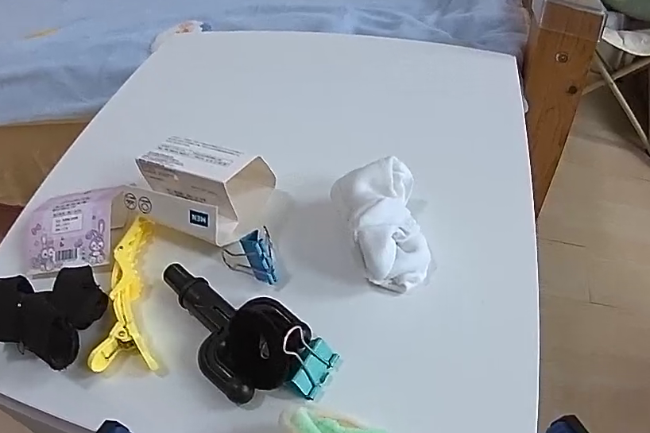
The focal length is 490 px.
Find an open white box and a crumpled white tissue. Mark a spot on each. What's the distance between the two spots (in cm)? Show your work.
Open white box: pixel (206, 187), depth ≈ 24.2 cm
Crumpled white tissue: pixel (388, 230), depth ≈ 23.0 cm
Difference in the image plane ≈ 9.5 cm
Depth difference = 24.2 - 23.0 = 1.2 cm
Total distance = √(difference in the image plane² + depth difference²) = √(9.5² + 1.2²) = 9.6 cm
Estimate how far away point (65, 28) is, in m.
0.628
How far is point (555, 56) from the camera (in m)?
0.392
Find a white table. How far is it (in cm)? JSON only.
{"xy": [416, 115], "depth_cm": 33.5}
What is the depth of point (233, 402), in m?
0.213
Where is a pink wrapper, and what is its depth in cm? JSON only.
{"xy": [71, 230], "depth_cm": 26.3}
